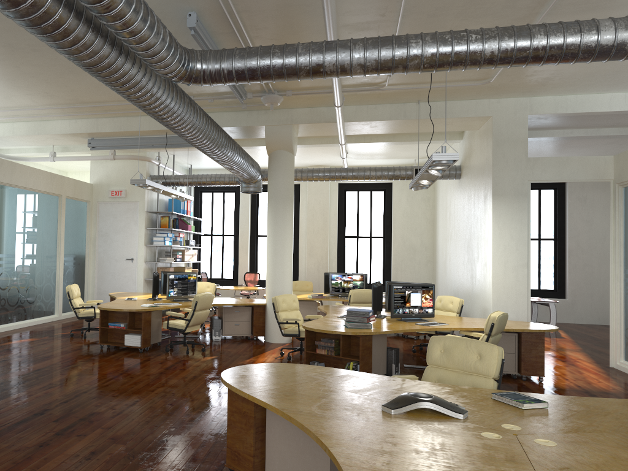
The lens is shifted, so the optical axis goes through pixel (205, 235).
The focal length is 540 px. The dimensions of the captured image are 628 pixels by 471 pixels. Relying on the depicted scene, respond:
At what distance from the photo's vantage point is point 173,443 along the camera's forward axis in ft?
15.7

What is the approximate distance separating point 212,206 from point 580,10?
41.8ft

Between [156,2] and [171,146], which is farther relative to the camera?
[171,146]

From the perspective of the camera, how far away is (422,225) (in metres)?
16.0

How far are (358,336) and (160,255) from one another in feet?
29.7

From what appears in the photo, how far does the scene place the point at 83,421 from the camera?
211 inches

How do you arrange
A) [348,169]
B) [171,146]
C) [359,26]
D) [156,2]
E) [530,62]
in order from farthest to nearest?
1. [348,169]
2. [171,146]
3. [359,26]
4. [156,2]
5. [530,62]

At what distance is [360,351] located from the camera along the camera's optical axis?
22.5 feet

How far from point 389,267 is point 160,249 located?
22.7ft

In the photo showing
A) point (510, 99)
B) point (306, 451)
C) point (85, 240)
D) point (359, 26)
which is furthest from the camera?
point (85, 240)

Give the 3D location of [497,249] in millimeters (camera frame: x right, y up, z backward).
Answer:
(4936, -244, -9202)

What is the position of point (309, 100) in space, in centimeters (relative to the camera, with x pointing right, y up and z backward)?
(185, 240, -965)

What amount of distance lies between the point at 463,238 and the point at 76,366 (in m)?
8.49

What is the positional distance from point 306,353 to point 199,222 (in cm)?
1089

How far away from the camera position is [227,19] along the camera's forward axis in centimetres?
640

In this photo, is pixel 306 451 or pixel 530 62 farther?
pixel 530 62

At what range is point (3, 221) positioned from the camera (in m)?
11.2

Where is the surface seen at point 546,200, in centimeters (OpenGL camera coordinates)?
(1464, 151, -2332)

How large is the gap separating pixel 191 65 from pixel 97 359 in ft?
16.5

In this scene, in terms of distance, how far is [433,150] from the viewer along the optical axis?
1386cm

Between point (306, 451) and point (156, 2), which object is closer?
point (306, 451)

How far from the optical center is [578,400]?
366 cm

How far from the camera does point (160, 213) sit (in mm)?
14665
